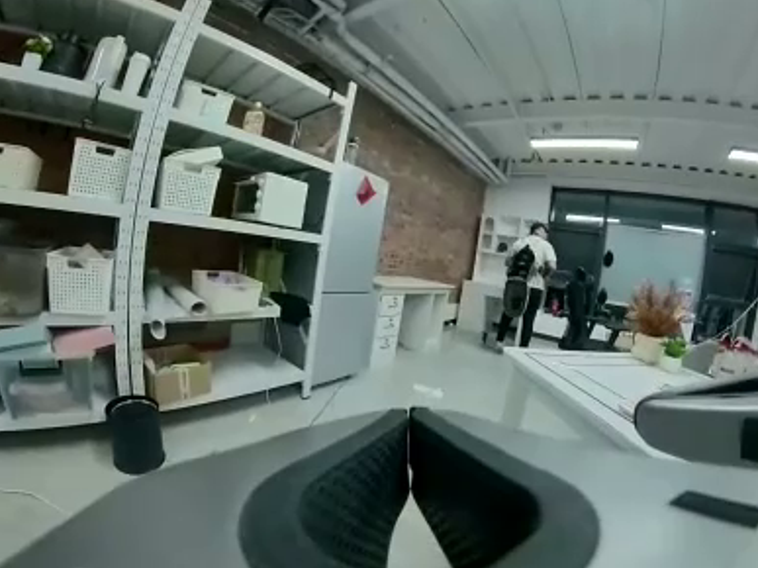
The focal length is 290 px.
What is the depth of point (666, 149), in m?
2.872
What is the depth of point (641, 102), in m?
2.184
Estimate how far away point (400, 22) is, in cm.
203.5
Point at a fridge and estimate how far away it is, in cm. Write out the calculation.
Pixel: (341, 328)
Endpoints: (321, 383), (343, 165)
Size in the image = √((343 − 321)² + (383 − 165)²) = 219 px
Real size ≈ 144.3 cm
Depth = focal length × real size ÷ size in the image = 290 × 144.3 ÷ 219 = 191.1 cm
